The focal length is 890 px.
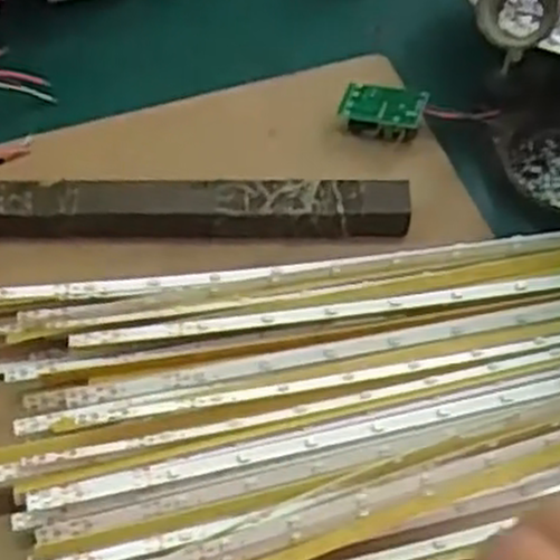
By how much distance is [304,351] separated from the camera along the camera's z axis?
0.346 metres

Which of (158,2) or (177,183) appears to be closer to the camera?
(177,183)

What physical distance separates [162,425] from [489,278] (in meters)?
0.142

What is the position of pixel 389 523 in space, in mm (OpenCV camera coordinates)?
(39, 86, 312)

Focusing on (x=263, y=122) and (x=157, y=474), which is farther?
(x=263, y=122)

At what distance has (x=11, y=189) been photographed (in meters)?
0.384

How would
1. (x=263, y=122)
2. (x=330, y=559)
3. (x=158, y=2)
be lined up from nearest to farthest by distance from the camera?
(x=330, y=559) → (x=263, y=122) → (x=158, y=2)

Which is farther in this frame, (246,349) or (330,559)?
(246,349)

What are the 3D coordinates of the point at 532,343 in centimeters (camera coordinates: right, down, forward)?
(9.7, 2.5, 34.7)

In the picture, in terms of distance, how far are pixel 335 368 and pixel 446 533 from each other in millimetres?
73

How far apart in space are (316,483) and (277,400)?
0.110ft

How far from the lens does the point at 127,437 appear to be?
0.317 metres

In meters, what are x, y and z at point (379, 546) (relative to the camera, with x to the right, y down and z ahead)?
(0.035, 0.093, 0.309)

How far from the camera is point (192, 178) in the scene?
403 mm

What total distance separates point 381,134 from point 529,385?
0.483 ft

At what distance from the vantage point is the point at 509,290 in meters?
0.358

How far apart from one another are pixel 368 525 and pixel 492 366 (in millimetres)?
80

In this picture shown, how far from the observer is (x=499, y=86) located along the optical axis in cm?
42.6

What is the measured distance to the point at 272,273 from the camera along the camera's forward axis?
1.200 ft

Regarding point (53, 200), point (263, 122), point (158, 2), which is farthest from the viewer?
point (158, 2)

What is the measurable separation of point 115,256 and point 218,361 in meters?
0.081

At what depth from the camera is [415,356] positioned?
13.50 inches

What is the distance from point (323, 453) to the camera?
1.052 ft
